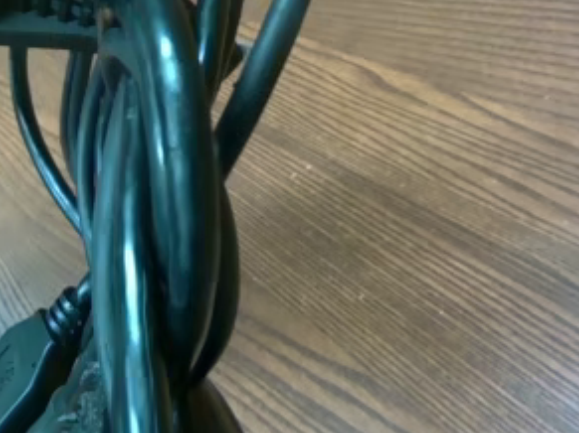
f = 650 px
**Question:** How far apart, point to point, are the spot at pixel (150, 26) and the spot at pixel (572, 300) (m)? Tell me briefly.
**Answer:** About 0.284 meters, straight-line.

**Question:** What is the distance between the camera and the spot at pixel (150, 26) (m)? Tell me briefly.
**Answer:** Depth: 0.079 meters.

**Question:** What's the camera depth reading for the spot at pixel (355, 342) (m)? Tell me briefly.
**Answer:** Depth: 0.351 meters.

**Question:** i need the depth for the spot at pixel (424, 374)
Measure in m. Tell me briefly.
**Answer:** 0.329 meters.

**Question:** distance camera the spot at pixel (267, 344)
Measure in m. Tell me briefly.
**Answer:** Looks like 0.371 meters.

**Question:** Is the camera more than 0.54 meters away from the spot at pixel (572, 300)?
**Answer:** No.

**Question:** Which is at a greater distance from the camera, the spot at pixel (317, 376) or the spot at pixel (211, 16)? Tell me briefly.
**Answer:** My answer is the spot at pixel (317, 376).

